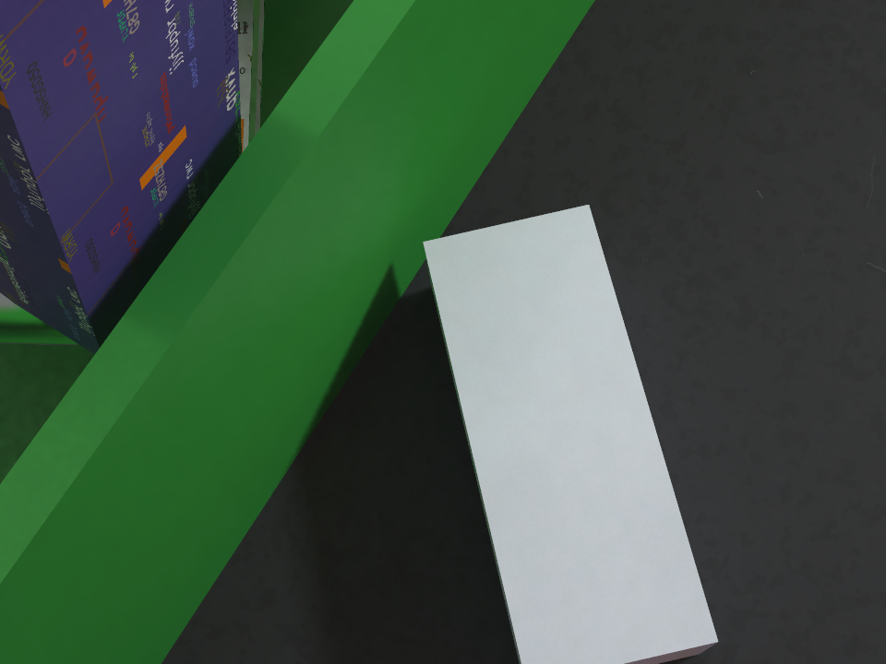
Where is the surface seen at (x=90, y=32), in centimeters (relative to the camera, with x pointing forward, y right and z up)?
(18.7, -5.7, 4.9)

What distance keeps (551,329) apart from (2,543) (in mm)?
161

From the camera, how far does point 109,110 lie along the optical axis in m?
0.21

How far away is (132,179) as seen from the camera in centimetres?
23.6

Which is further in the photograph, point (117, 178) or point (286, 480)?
point (286, 480)

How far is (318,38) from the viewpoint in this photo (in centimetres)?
40.7

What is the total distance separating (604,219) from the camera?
14.88 inches

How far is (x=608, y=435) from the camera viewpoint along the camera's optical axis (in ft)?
1.04

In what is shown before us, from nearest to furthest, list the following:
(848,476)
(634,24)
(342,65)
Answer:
(342,65) → (848,476) → (634,24)

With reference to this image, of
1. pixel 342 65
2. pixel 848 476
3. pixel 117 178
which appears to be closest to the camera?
pixel 117 178

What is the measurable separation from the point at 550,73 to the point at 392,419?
13.4cm

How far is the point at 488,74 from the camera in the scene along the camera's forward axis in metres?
0.34

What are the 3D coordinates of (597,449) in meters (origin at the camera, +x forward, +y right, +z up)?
(0.316, 0.042, -0.032)

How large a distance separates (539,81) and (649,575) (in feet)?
0.58

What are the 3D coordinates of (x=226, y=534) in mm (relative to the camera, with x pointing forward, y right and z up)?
(333, -62, -58)

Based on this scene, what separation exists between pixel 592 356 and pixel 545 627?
76 mm

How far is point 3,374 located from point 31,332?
0.09 meters

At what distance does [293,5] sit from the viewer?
41.2 cm

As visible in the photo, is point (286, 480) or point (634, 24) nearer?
point (286, 480)

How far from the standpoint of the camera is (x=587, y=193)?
0.38 m

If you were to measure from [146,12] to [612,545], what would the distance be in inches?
7.16

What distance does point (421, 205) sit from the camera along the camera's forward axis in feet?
1.14
